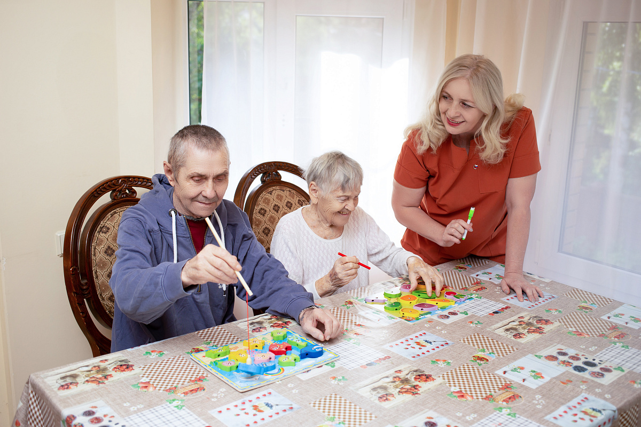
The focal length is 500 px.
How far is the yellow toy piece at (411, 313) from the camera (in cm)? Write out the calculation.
Edge pixels: (400, 311), (420, 313)
Actual span ≈ 6.1 cm
Span in pixels = √((420 - 400)² + (313 - 311)²) = 20 px
Depth = focal length × actual span / span in pixels = 500 × 6.1 / 20 = 152.5 cm
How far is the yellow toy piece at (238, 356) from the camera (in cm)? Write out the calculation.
Edge pixels: (228, 356), (247, 356)
Actual span ≈ 4.7 cm
Span in pixels = 247 - 228 = 19 px
Depth = focal length × actual span / span in pixels = 500 × 4.7 / 19 = 123.7 cm
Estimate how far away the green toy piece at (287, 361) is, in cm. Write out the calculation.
Edge pixels: (278, 361), (300, 359)
Actual span ≈ 5.3 cm
Span in pixels = √((300 - 278)² + (361 - 359)²) = 22 px
Depth = focal length × actual span / span in pixels = 500 × 5.3 / 22 = 120.5 cm
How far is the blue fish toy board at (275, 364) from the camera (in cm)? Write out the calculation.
Edge pixels: (191, 354), (339, 356)
Actual span ≈ 35.6 cm
Span in pixels = √((339 - 191)² + (356 - 354)²) = 148 px
Depth = focal length × actual span / span in pixels = 500 × 35.6 / 148 = 120.3 cm
